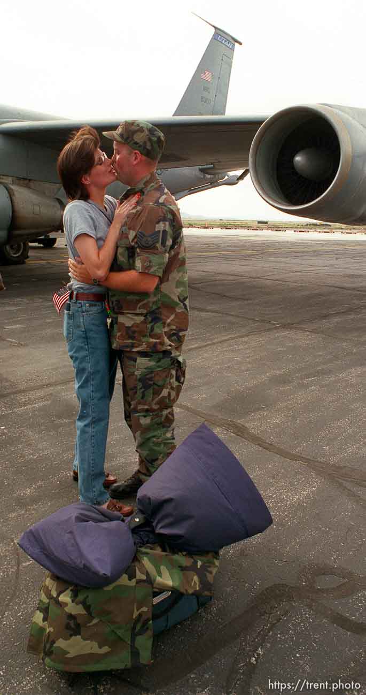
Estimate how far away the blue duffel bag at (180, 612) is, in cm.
173.8
